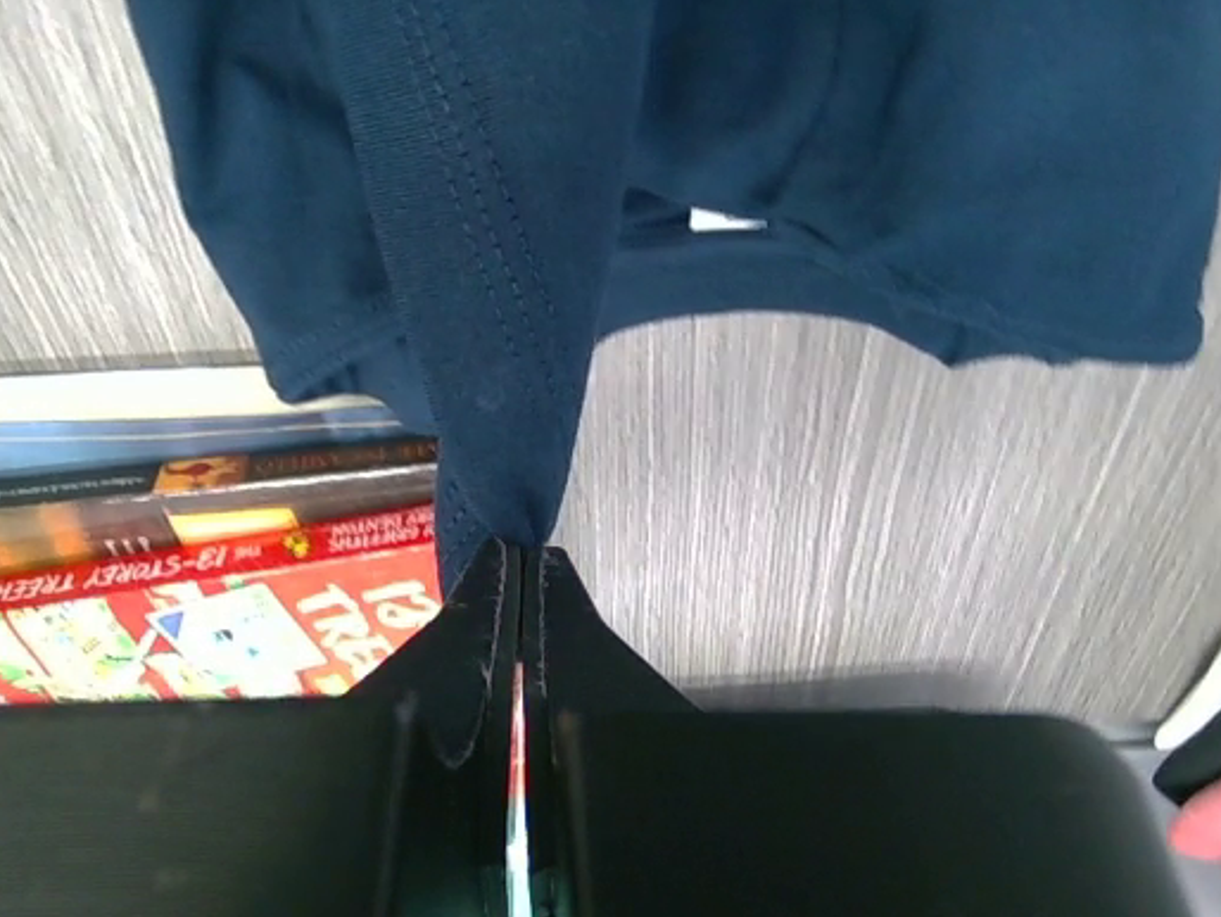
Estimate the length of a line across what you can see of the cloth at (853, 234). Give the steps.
Real size: about 24.9 cm
Opposite edges: (195, 234), (1212, 234)
Size in pixels = 1212 - 195 = 1017 px
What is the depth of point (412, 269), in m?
0.15
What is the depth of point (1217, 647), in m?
0.38
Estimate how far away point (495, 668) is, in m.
0.09
